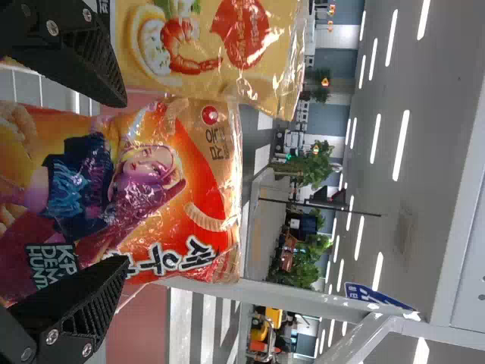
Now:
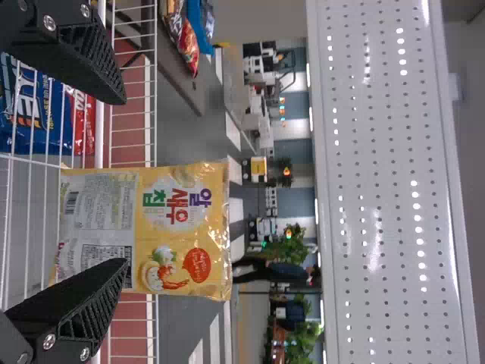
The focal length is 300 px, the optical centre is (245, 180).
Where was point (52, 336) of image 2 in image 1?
on the gripper
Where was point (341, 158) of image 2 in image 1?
out of view
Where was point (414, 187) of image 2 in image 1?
out of view
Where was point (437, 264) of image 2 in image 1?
out of view
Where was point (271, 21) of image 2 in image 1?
out of view
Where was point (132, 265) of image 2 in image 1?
[112, 11]
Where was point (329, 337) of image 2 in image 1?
[461, 208]
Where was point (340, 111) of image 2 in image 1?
out of view
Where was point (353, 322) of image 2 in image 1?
out of view
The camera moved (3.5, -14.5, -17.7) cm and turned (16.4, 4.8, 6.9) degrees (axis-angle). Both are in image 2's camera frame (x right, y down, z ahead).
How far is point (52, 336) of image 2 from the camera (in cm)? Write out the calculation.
Match in image 1: it moves with the camera, so can't triangulate
Depth by eye ≈ 7.8 cm
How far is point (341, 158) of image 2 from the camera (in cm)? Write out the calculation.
Match in image 1: out of view, so can't triangulate
Depth by eye ≈ 42.3 cm
